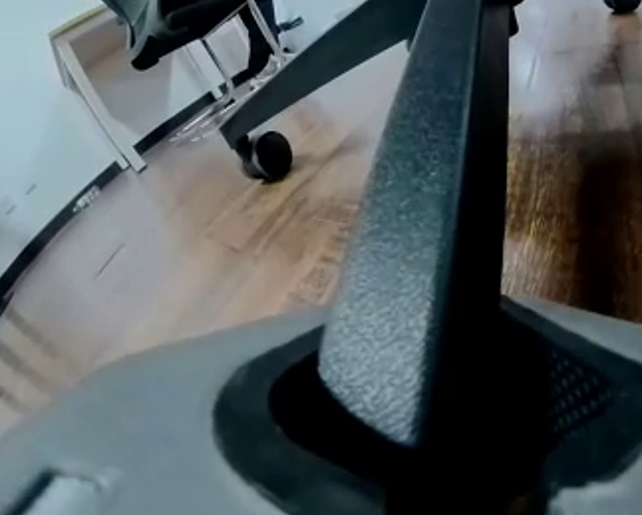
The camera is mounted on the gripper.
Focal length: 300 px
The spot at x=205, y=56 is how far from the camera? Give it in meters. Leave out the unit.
2.169

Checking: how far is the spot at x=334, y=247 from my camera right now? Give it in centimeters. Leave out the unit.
25.4

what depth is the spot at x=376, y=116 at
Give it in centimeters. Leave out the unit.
38.9

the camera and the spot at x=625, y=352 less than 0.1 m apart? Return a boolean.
true

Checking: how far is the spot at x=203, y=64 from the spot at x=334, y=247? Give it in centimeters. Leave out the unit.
261.5

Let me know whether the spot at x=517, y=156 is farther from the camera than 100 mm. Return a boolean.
true

